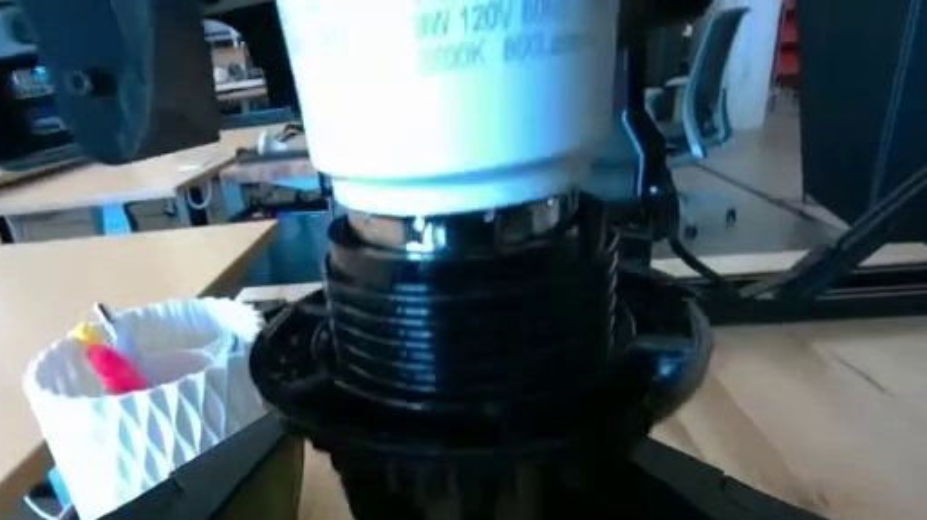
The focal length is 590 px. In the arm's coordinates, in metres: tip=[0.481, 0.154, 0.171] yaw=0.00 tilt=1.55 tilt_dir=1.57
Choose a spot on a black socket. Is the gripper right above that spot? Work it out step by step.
Black socket: pixel (477, 448)
Spot straight below the gripper: below the picture
Offset right in the picture ≈ 0.004 m
Offset up in the picture ≈ -0.037 m, after correcting for the viewing angle (in raw pixels, the point is above the landing spot)
Picture right, in the arm's axes = (cos(yaw), sin(yaw)) = (cos(0.00), sin(0.00)) = (1.000, 0.000)
Picture up, in the arm's axes = (-sin(yaw), cos(yaw)) = (0.000, 1.000)
Move = offset right * picture right + offset up * picture up = 0.004 * (1.000, 0.000) + (-0.037) * (0.000, 1.000) = (0.004, -0.037) m
New position = tip + move = (0.481, 0.154) + (0.004, -0.037) = (0.485, 0.117) m
Distance to move = sqrt(0.004^2 + (-0.037)^2) = 0.037 m
Lined up (within 0.02 m)? 0.037 >= 0.02, so no
